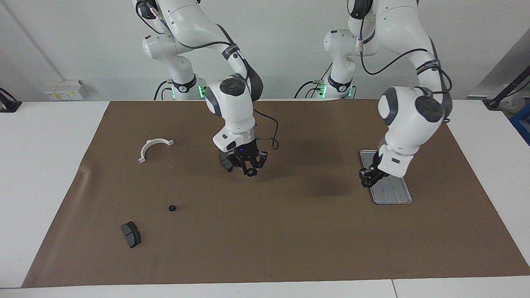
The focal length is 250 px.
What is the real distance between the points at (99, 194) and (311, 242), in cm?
78.3
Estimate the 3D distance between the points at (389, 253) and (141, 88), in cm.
192.8
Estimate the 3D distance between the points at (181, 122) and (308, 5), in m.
1.026
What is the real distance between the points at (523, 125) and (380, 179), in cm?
205.0
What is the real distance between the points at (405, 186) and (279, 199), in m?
0.490
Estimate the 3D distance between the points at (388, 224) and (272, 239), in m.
0.410
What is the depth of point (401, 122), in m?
1.171
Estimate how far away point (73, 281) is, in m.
0.771
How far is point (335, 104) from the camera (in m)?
1.233
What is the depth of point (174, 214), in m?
0.900
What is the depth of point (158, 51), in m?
1.080
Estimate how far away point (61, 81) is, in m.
1.839
